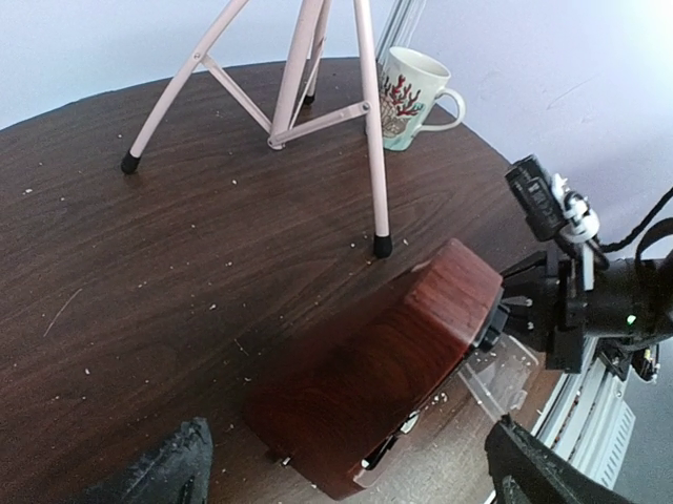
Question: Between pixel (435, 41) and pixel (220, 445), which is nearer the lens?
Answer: pixel (220, 445)

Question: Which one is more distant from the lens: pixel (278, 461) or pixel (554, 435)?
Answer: pixel (554, 435)

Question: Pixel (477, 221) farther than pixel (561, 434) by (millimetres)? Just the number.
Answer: 170

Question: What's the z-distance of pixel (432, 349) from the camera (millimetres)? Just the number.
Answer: 103

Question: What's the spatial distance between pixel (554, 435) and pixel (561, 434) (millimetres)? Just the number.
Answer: 10

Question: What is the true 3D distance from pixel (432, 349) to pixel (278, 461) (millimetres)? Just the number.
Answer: 188

